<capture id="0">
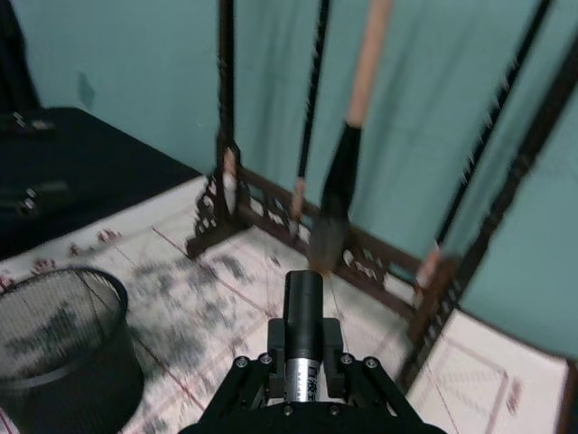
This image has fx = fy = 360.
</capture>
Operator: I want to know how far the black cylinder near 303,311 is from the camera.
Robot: 16.2 cm from the camera.
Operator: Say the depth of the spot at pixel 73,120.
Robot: 58.8 cm or so.
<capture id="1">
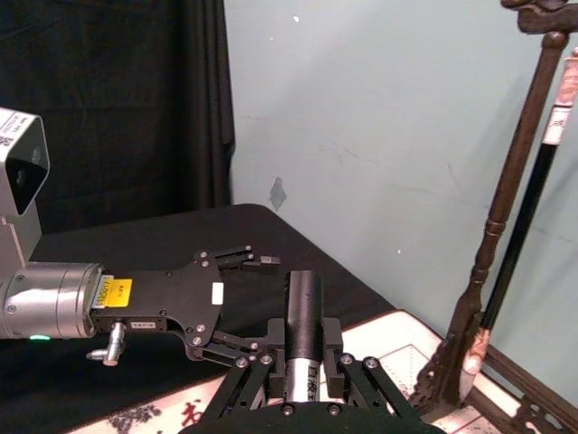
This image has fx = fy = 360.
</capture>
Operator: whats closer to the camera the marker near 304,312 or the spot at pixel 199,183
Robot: The marker near 304,312, I think.
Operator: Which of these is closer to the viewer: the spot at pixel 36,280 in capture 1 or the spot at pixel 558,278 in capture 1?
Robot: It looks like the spot at pixel 36,280 in capture 1 is nearer.
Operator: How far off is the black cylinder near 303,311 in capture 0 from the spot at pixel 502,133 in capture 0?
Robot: ~23.3 cm
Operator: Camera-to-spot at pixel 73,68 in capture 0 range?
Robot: That's 65.0 cm.
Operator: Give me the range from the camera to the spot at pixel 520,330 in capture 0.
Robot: Roughly 36.3 cm.
